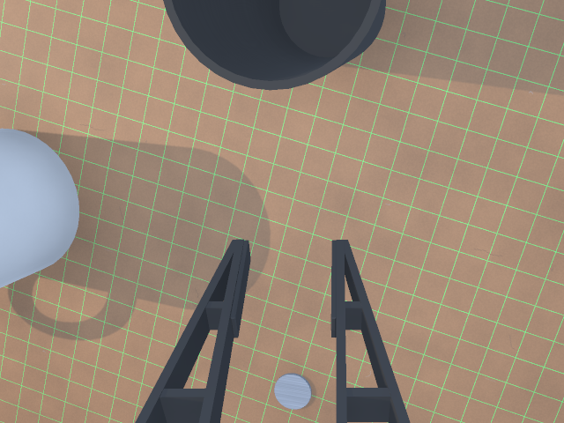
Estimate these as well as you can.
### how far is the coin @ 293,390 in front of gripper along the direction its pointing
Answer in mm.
98 millimeters.

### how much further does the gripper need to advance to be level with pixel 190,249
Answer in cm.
14.3 centimeters.

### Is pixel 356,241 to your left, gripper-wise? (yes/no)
No.

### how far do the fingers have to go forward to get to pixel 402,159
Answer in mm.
147 millimeters.

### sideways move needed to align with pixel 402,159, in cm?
Right 4.2 centimeters.

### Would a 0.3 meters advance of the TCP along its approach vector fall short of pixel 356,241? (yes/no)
No.

